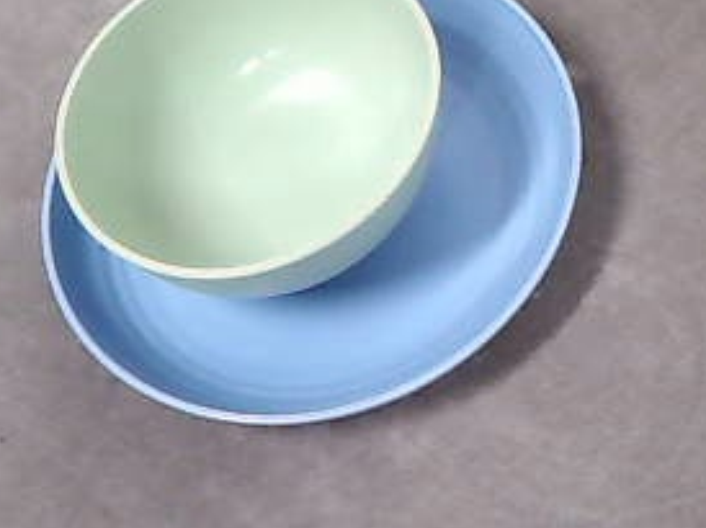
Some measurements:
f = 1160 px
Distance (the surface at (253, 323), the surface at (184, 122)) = 85 mm
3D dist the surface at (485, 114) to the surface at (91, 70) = 143 mm
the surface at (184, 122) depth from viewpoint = 445 mm
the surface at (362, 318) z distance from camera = 407 mm
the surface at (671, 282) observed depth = 392 mm
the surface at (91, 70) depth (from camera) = 417 mm
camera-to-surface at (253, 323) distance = 419 mm
